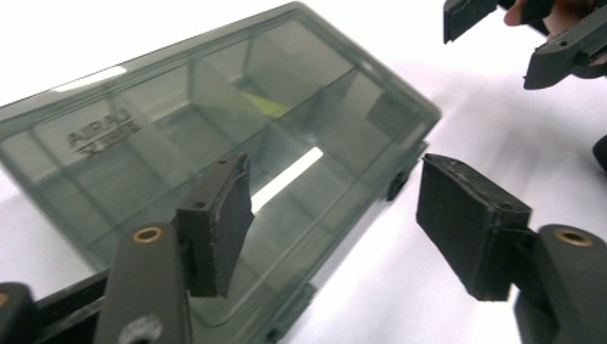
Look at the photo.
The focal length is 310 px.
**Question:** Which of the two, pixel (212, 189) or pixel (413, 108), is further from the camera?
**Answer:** pixel (413, 108)

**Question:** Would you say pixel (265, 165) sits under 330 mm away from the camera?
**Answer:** yes

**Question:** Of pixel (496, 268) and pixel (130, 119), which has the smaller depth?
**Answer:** pixel (496, 268)

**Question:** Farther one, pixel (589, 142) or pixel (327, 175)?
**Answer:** pixel (589, 142)

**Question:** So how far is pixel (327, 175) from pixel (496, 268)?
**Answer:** 111 mm

